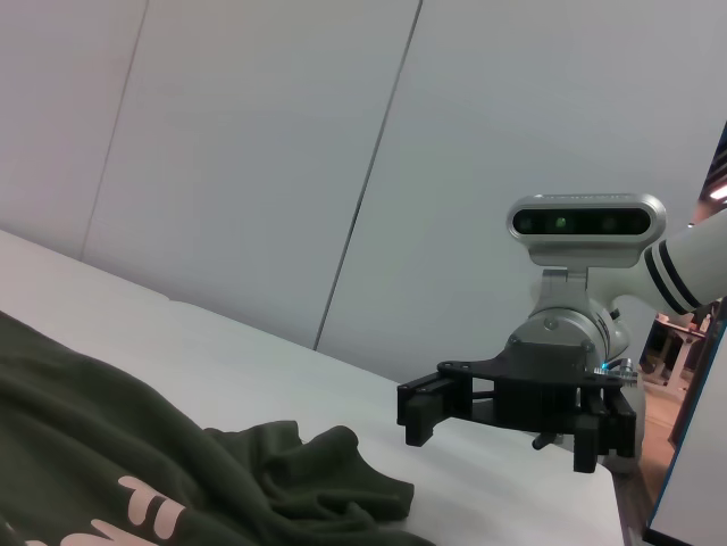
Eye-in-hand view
the spot at pixel column 207, row 341 or the spot at pixel column 308, row 249 nearer to camera Answer: the spot at pixel column 207, row 341
hey which is further back, the spot at pixel column 60, row 247 or the spot at pixel column 476, row 64 Answer: the spot at pixel column 60, row 247
Report the point-to-point distance between the spot at pixel column 148, row 222 and the spot at pixel column 508, row 124. Round it. Answer: about 0.51 m
Give me the depth of the spot at pixel column 485, row 21. Round it. Answer: about 0.85 m
Please report the distance between the lens and the spot at pixel column 508, row 124. Round it. Answer: about 0.85 m
How far would I have to move to get from the spot at pixel column 476, row 64 to the spot at pixel column 207, row 341 in a straight line? Round it. Answer: about 0.46 m
Distance of the spot at pixel column 60, row 247 relative to the spot at pixel column 308, row 249? Round it. Answer: about 0.38 m
Give the depth of the spot at pixel column 148, row 222 relative to the camera. Round it. Answer: about 0.98 m
